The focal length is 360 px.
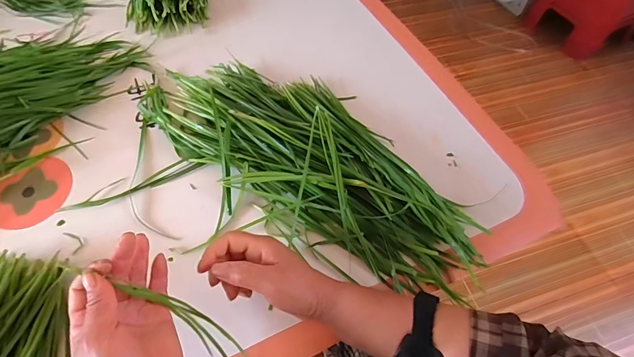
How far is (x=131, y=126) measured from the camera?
0.484 metres

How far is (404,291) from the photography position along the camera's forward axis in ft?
1.270

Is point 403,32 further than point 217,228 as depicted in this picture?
Yes

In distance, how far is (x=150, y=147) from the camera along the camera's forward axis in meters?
0.469

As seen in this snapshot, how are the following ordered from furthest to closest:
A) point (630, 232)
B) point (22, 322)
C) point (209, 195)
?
1. point (630, 232)
2. point (209, 195)
3. point (22, 322)

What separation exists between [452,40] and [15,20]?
1.584 meters

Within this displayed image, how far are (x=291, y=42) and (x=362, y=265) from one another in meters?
0.365

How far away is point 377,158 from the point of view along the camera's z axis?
0.427 m

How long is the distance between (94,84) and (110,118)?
0.245 ft

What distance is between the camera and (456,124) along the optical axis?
493 mm

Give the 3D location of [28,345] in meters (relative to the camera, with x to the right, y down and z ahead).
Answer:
(-0.260, 0.150, 0.326)

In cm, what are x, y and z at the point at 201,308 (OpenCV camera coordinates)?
(-11.6, 13.1, 36.5)

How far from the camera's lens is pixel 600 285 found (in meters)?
1.117

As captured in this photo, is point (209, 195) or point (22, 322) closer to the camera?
point (22, 322)

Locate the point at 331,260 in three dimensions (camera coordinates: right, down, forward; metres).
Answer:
(0.016, 0.090, 0.395)

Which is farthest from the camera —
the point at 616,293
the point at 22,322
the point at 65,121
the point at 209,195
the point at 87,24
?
the point at 616,293

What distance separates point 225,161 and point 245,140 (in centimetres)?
3.5

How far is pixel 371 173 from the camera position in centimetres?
42.0

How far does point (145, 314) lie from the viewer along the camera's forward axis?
0.983 feet

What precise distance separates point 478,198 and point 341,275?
0.627 feet

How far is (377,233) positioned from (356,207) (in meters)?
0.037

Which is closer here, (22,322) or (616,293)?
(22,322)

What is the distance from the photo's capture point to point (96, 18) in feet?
1.993
